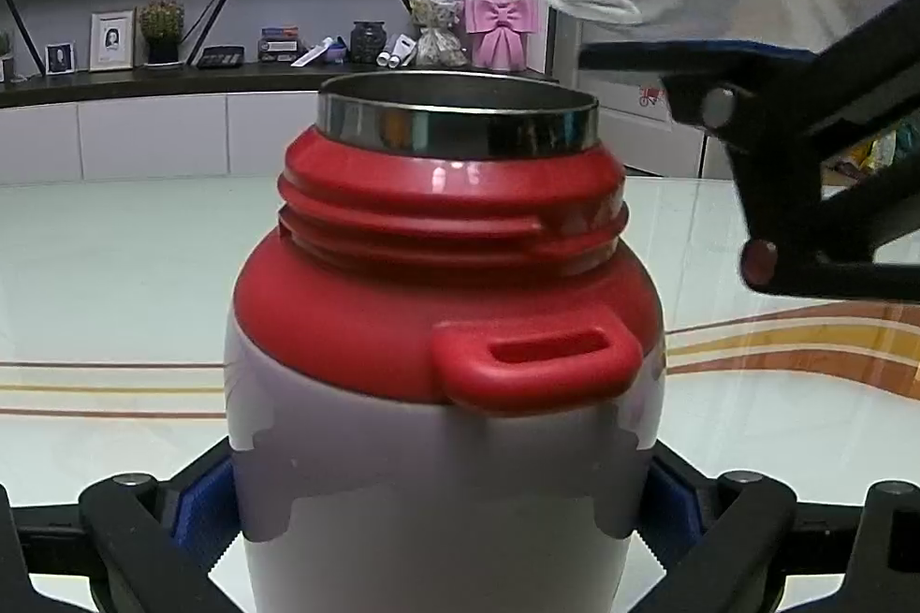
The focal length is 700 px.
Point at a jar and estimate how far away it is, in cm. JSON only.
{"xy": [445, 357], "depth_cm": 7.8}
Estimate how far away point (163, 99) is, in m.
1.424
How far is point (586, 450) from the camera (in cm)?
8.7
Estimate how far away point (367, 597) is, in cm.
9.3
